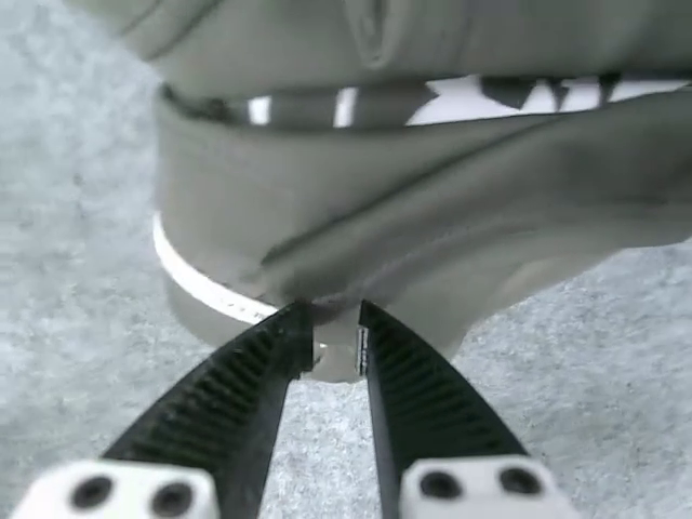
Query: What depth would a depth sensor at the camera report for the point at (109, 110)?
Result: The distance between the lens and the point at (109, 110) is 143 millimetres.
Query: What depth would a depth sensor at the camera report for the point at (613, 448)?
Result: The distance between the lens and the point at (613, 448) is 209 millimetres.
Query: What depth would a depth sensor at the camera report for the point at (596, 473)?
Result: The distance between the lens and the point at (596, 473) is 217 millimetres.
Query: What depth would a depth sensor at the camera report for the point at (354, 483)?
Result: The distance between the lens and the point at (354, 483) is 221 millimetres.
